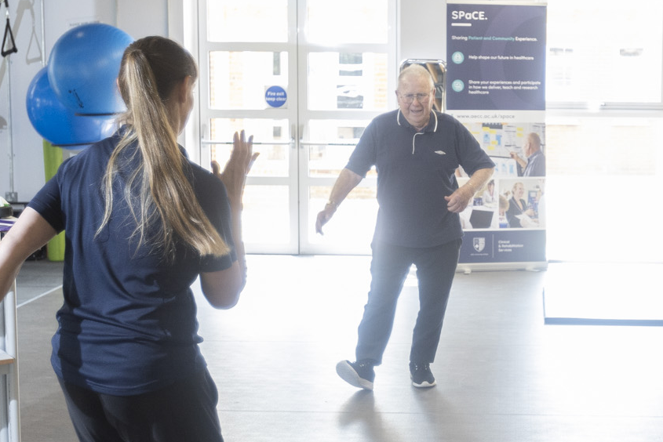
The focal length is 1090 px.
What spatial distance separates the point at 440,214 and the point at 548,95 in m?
5.66

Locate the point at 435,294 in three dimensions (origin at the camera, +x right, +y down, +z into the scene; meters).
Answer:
(0.53, 0.37, 5.51)

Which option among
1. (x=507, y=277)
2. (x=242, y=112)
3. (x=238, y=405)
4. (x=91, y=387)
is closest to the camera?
(x=91, y=387)

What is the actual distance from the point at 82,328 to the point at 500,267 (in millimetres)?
7624

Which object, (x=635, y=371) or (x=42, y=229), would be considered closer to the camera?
(x=42, y=229)

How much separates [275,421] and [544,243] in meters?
5.08

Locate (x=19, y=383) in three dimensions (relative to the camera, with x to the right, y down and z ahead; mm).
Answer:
(-1432, 759, 5371)

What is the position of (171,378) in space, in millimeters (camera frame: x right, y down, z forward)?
(-337, 338, 2428)

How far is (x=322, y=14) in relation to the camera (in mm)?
10833

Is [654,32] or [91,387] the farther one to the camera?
[654,32]

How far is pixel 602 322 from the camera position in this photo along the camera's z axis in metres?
7.30

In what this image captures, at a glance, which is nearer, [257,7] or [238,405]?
[238,405]

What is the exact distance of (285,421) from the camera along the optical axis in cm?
523

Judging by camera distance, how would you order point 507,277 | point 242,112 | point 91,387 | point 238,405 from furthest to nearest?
point 242,112
point 507,277
point 238,405
point 91,387

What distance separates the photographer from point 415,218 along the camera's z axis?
5.37 m

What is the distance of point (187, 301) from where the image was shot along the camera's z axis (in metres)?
2.49

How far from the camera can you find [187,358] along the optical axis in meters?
2.47

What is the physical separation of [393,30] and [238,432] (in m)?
6.35

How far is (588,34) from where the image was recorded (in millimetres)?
10653

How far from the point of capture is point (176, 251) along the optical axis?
2372 millimetres

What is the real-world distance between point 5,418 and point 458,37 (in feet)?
19.6

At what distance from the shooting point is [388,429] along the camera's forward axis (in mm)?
5002

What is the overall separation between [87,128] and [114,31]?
45 centimetres
